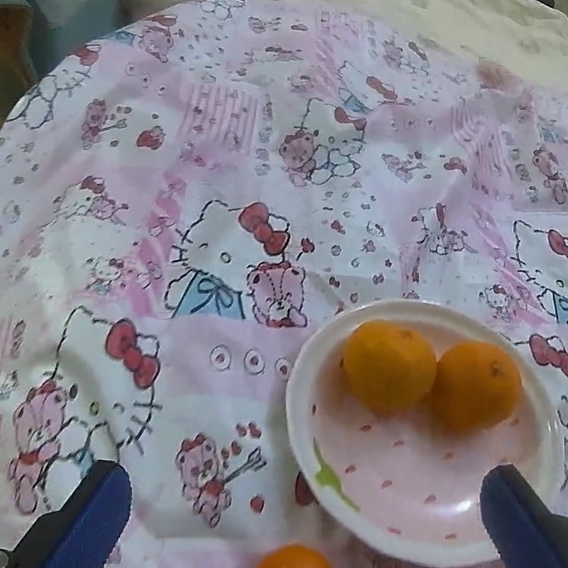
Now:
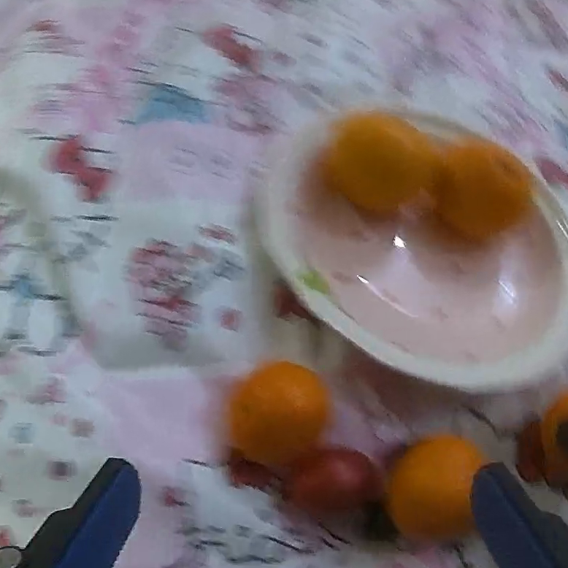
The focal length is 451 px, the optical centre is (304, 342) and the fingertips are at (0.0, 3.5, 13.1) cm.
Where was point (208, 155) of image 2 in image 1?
[241, 352]
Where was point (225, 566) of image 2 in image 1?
out of view
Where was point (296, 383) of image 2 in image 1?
[307, 560]
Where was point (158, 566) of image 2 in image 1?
out of view
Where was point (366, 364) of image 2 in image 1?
[365, 548]
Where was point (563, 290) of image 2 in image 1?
[540, 469]
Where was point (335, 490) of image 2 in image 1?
out of view
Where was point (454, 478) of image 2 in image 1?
out of view
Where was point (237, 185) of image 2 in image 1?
[265, 383]
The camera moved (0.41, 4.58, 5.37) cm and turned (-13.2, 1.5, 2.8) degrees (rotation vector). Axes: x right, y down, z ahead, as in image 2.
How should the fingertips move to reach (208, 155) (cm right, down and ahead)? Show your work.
Match in image 1: (241, 352)
Lens distortion: too large to triangulate
Depth by eye ~ 23.3 cm
Right of the camera ~ -5.3 cm
Down from the camera ~ -10.4 cm
From the fingertips = (right, down, depth) - fingertips = (-5.3, -10.4, 23.3) - (0.0, 3.5, 13.1) = (-5.3, -13.9, 10.2) cm
Between the fingers? no
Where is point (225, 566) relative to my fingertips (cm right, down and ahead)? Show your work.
Match in image 1: out of view, so can't triangulate
Depth by eye ~ 16.5 cm
Right of the camera ~ -3.2 cm
Down from the camera ~ 9.1 cm
From the fingertips = (right, down, depth) - fingertips = (-3.2, 9.1, 16.5) - (0.0, 3.5, 13.1) = (-3.2, 5.6, 3.4) cm
Between the fingers? no
